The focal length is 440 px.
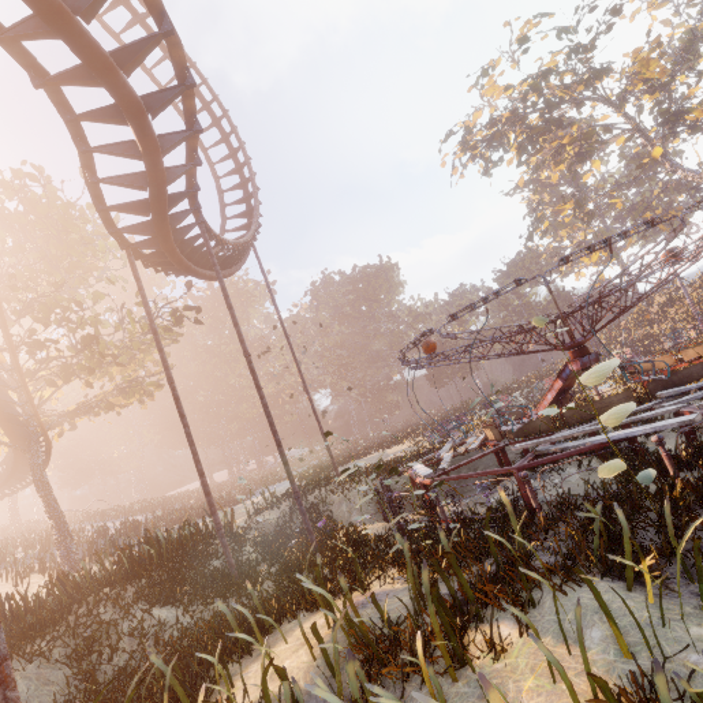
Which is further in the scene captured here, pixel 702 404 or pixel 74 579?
pixel 74 579

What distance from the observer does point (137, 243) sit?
38.4 ft

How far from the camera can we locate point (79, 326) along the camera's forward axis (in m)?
19.7

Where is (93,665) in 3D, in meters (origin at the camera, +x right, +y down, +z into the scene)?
(-4.90, 5.99, 8.19)

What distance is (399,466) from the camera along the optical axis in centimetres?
1581

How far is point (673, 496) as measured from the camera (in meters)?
5.61

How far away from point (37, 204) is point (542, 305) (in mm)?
70706

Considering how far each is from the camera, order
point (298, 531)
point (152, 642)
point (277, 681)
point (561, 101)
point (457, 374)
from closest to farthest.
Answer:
point (277, 681), point (152, 642), point (298, 531), point (561, 101), point (457, 374)

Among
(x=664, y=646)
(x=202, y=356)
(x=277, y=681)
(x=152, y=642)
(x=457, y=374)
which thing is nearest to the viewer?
(x=664, y=646)

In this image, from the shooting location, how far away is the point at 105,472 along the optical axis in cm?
5897

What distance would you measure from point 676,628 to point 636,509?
2.40 meters

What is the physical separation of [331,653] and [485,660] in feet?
7.64

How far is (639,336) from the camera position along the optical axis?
39.9 meters

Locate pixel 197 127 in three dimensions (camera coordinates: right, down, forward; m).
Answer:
(-3.08, -4.45, 9.04)

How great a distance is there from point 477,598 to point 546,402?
457 inches

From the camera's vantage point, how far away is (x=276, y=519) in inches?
661

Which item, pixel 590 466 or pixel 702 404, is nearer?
pixel 702 404

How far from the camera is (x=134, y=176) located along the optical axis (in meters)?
9.31

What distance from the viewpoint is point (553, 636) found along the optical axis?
13.8 feet

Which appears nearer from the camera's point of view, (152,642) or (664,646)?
(664,646)

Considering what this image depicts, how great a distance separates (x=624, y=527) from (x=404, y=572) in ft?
15.5

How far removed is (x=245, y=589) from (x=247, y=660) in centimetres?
363

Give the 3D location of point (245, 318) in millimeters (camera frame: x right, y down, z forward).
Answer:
(-17416, -5181, 72559)
